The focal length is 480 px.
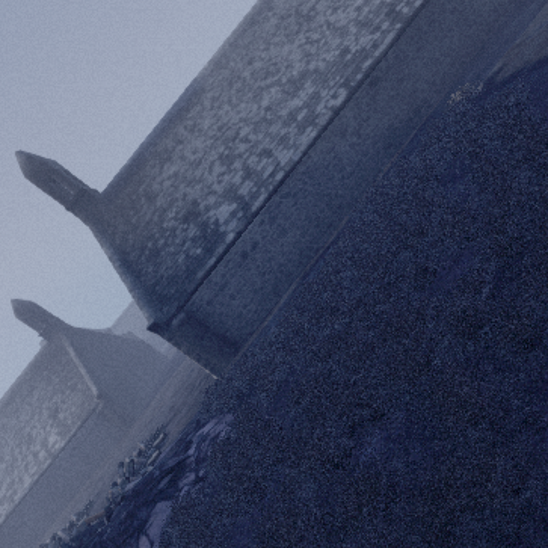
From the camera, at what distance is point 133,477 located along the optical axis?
1852cm

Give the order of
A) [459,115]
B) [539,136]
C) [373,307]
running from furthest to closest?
[459,115] > [373,307] > [539,136]

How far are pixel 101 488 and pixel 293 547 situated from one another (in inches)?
958

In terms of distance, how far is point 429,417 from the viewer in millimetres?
4738

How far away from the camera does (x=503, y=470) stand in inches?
145

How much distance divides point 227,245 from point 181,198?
3.94m

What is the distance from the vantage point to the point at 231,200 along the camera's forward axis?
63.6 feet

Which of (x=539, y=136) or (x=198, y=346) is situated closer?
(x=539, y=136)

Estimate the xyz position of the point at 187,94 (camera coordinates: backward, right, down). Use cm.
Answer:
(-2394, -413, -888)

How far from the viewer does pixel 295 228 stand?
739 inches

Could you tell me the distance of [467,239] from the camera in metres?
7.23

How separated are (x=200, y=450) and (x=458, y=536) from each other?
1028 cm

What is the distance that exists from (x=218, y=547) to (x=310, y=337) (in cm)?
429

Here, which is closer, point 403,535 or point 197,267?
point 403,535

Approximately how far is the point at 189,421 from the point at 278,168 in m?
9.98

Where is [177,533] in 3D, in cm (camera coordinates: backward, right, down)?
(-928, -172, 475)

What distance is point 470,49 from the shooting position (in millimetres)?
18076

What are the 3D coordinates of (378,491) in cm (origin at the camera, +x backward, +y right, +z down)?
(-513, 113, 230)

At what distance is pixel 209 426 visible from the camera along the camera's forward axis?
14441mm

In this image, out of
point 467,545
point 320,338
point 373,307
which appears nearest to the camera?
point 467,545

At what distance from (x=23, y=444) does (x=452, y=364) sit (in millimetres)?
40913

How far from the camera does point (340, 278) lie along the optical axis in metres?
12.1
